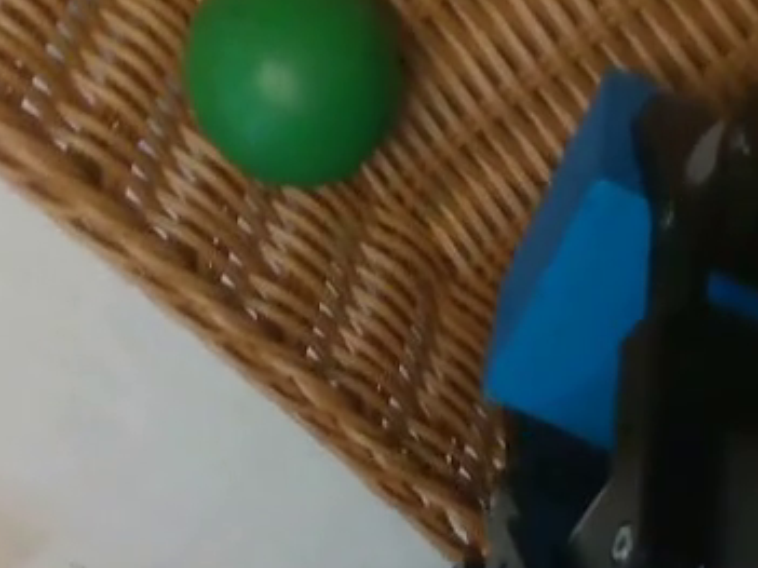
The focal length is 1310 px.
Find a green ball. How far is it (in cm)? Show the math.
Position in the image: (292, 57)
Edges: (184, 72), (402, 72)
Apparent span = 402 − 184 = 218 px
Real span ≈ 4.2 cm
Depth = focal length × real span / apparent span = 1310 × 4.2 / 218 = 25.2 cm
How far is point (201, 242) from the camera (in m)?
0.271
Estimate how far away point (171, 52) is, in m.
0.279
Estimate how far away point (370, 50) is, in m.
0.254
